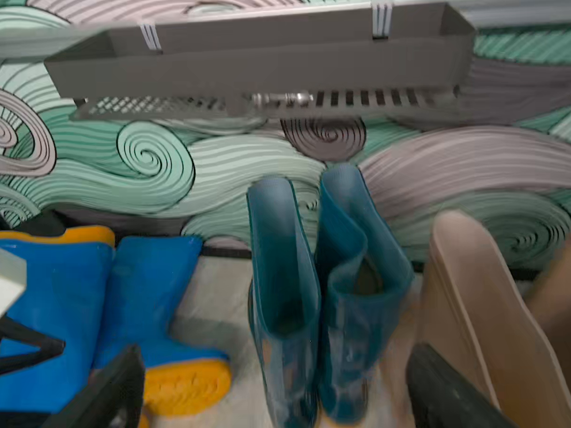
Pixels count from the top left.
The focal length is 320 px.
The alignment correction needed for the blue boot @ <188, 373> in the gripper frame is 10.0 centimetres to the left and 27.3 centimetres down.
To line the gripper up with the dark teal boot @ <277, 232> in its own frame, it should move 0.4 centimetres to the right and 7.3 centimetres down.
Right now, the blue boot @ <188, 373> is 34.2 centimetres from the gripper tips.
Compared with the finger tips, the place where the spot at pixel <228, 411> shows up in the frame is lower.
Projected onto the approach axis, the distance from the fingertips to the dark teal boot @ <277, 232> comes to 16.6 centimetres.
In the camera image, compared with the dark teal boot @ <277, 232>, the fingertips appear lower.
